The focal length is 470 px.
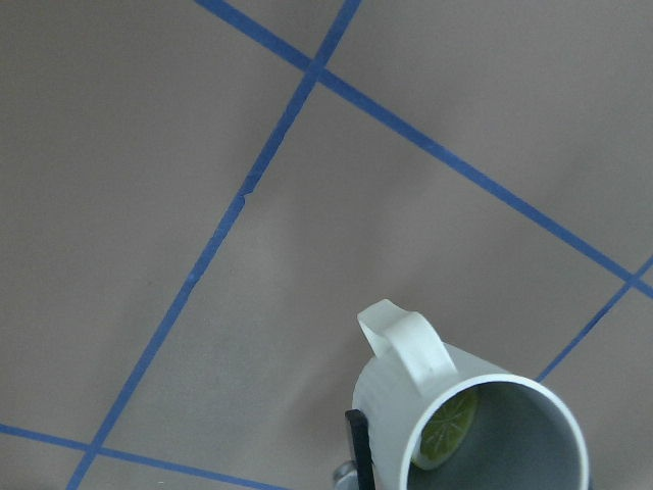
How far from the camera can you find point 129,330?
0.408m

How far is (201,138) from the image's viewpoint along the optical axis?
0.347 meters

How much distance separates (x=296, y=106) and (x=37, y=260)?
0.754 feet

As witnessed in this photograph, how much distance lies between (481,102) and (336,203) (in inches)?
5.57

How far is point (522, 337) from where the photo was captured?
0.521m

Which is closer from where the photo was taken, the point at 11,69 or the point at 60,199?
the point at 11,69

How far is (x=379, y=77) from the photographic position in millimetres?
354

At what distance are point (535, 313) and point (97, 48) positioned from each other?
1.535 feet

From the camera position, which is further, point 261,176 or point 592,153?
point 592,153

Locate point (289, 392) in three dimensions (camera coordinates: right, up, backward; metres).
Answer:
(-0.038, -0.147, -0.482)

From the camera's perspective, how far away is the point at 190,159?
1.156 feet

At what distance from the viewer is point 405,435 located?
0.228 m

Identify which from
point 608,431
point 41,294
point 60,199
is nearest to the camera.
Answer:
point 60,199

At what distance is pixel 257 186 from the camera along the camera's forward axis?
0.373 m

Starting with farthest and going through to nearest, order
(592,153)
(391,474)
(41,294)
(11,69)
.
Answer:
(592,153) → (41,294) → (11,69) → (391,474)

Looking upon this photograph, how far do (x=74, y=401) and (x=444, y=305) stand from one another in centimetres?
35.8

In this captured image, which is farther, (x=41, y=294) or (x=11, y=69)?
(x=41, y=294)

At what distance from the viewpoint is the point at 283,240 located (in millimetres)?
401

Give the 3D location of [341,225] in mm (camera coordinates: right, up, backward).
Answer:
(12, 19, -406)

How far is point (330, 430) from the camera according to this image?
20.49 inches

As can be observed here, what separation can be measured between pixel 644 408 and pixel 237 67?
0.676 metres

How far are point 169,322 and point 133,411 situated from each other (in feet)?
0.357

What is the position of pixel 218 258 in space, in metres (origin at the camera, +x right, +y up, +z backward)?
(-0.090, -0.009, -0.395)
